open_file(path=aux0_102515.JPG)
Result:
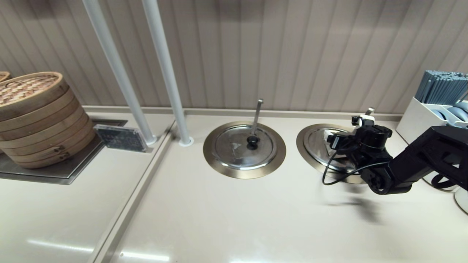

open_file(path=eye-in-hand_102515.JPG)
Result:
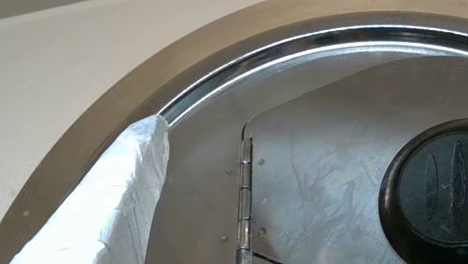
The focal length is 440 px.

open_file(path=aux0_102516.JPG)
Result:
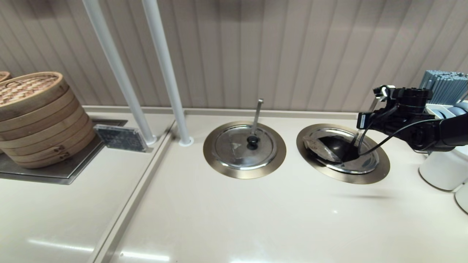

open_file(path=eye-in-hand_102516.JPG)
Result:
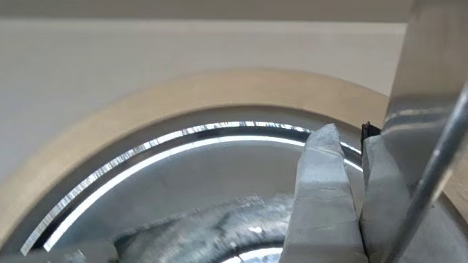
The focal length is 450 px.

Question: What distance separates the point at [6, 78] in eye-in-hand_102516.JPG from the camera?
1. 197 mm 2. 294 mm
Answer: 2. 294 mm

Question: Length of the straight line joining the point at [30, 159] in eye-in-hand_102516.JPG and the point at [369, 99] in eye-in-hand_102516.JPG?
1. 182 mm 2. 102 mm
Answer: 1. 182 mm

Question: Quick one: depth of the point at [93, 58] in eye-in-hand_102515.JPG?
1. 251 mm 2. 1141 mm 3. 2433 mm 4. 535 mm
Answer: 1. 251 mm

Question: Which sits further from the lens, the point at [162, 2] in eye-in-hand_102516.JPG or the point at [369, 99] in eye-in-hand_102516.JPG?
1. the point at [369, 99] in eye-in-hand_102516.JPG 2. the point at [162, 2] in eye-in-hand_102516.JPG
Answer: 2. the point at [162, 2] in eye-in-hand_102516.JPG

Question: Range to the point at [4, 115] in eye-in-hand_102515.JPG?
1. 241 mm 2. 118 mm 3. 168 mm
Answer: 1. 241 mm

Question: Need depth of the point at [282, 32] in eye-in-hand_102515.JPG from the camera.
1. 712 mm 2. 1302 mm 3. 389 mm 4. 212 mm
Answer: 4. 212 mm

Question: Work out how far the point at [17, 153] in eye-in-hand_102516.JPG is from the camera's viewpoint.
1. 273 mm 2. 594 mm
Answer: 1. 273 mm

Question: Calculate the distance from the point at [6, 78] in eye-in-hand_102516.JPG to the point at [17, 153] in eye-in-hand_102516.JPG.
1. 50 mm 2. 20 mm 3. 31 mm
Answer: 1. 50 mm

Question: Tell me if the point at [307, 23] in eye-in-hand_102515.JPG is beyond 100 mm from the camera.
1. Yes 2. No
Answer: 1. Yes

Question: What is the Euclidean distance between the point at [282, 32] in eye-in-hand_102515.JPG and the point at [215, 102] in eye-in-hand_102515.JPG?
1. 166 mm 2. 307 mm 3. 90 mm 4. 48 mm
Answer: 4. 48 mm

